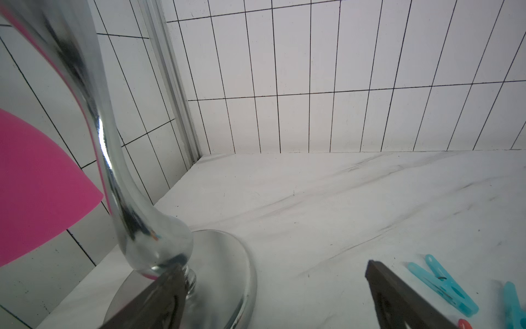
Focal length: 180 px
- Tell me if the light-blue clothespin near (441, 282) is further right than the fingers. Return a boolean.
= true
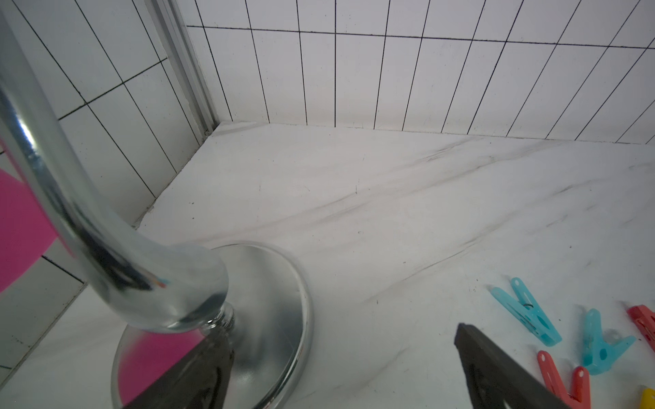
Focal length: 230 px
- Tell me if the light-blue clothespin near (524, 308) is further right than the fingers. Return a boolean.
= true
